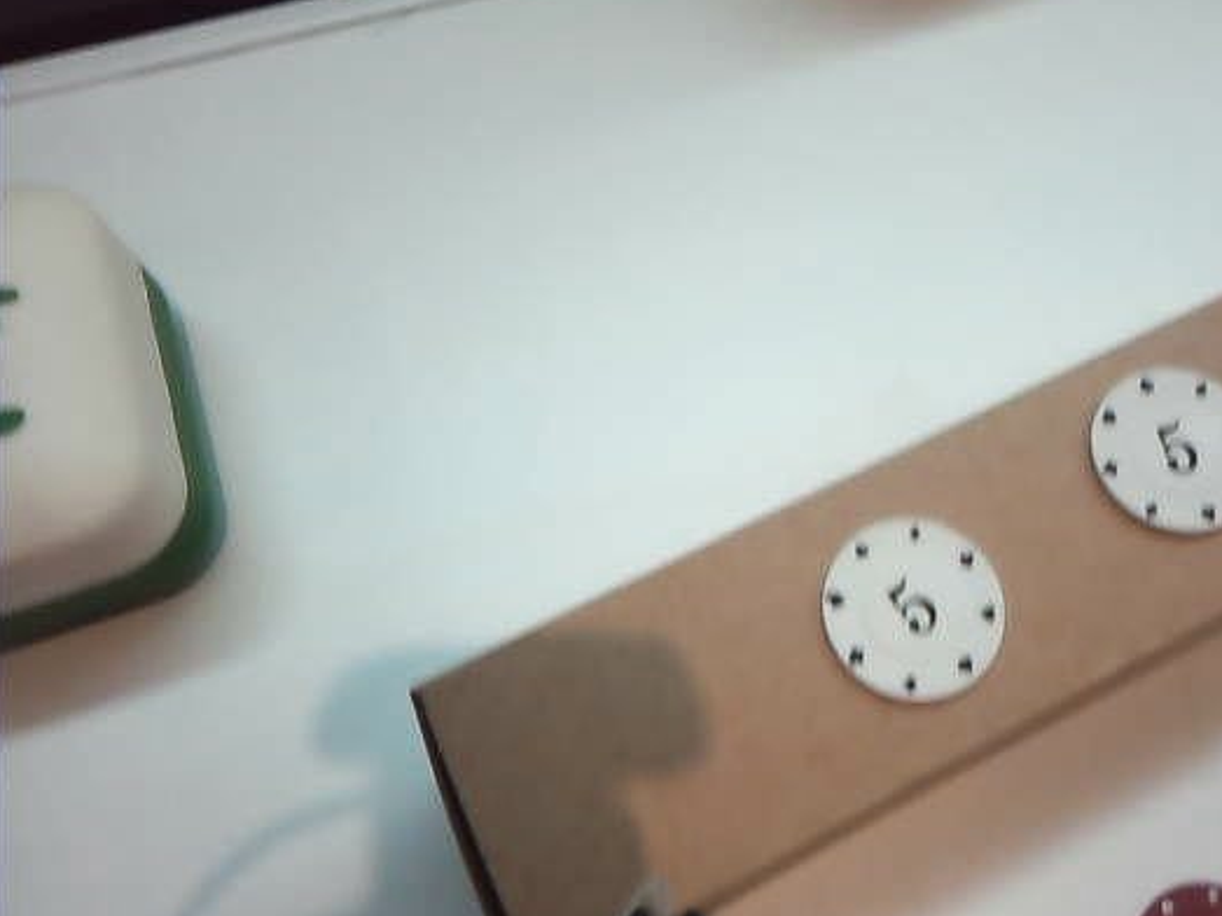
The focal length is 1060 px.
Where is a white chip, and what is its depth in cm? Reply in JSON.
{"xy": [912, 597], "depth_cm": 22.3}
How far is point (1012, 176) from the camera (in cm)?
34.3
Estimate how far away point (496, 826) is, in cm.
20.7
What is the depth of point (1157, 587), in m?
0.229
